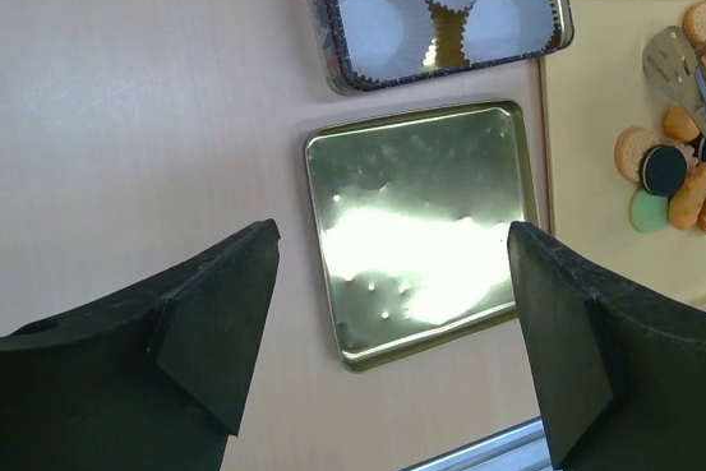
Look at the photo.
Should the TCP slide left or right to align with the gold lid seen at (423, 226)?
right

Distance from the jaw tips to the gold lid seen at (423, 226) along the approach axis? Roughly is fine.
~13 centimetres

